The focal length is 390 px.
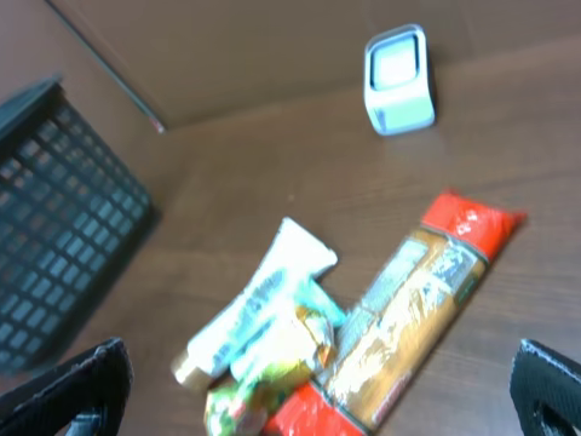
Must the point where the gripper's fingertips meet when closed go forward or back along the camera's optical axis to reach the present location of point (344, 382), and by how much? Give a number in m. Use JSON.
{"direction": "forward", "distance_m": 0.231}

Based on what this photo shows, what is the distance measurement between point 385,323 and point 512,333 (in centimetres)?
10.5

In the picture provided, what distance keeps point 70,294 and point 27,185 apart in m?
0.18

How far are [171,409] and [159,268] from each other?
0.25 metres

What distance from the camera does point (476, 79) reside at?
1.785 ft

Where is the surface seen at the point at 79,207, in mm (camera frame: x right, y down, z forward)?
(-323, -16, 627)

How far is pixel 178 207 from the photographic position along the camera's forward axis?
2.481 feet

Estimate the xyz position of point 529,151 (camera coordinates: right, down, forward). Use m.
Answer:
(0.268, -0.074, 0.417)

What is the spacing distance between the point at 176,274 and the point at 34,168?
24.4cm

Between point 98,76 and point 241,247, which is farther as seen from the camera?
point 98,76

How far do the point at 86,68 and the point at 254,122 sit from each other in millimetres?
522

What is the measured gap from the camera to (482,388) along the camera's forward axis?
30.0 centimetres

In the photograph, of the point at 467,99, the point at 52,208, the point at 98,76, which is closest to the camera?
the point at 467,99

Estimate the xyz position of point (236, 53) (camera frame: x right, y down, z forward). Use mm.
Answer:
(-107, -332, 801)

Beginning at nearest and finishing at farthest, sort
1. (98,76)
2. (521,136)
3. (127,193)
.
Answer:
(521,136) → (127,193) → (98,76)

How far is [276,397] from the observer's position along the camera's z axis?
1.128 ft

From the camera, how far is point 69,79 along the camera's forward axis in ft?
3.31

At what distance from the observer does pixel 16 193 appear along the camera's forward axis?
0.56 m

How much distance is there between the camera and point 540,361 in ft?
0.26

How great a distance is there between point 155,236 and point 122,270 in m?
0.08

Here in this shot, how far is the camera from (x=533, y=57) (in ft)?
1.68

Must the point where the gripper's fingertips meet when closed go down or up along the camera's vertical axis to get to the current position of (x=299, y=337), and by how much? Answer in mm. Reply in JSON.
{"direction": "down", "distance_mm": 66}

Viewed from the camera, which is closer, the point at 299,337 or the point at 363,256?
the point at 299,337

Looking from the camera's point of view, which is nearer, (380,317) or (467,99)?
(380,317)

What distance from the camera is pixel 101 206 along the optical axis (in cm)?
65.5

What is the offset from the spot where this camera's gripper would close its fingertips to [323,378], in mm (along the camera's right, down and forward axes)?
(22, 103, 241)

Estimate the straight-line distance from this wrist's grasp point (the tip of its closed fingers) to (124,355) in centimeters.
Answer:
4.6
